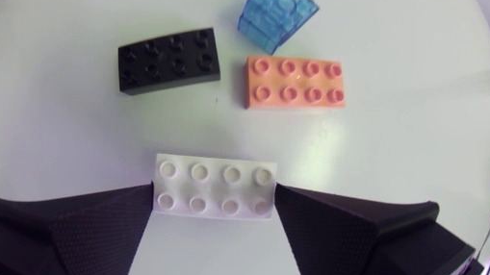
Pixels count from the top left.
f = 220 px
Which one, the orange long brick near (294, 83) or the white two-by-four brick near (216, 189), is not the leftmost of the two?
the orange long brick
If the photo is rotated 90 degrees clockwise, which ends up farther right: the orange long brick near (294, 83) or the white two-by-four brick near (216, 189)?
the orange long brick
Which has less clearance from the photo's bottom edge, the white two-by-four brick near (216, 189) or the orange long brick near (294, 83)?
the white two-by-four brick
Looking through the camera, which side of the orange long brick near (294, 83) does the black long brick near (169, 61) not sit on, left or right?
right
If the photo were rotated 180 degrees, which side would the black long brick near (169, 61) end up on, left or right?
right
